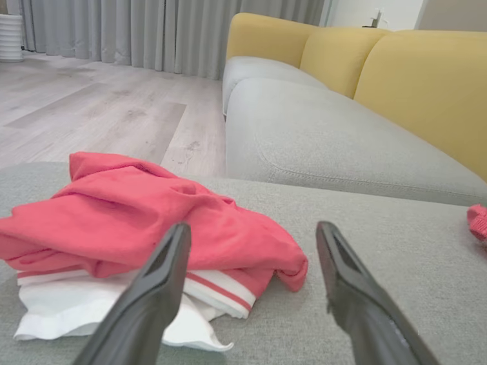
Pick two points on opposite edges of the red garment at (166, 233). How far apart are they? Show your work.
Actual span ≈ 19.1 cm
Edges: (12, 210), (304, 255)
Span in pixels = sqrt((304 - 12)^2 + (255 - 210)^2) = 295 px
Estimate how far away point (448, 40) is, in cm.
99.6
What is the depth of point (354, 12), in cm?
240.0
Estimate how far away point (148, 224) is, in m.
0.18
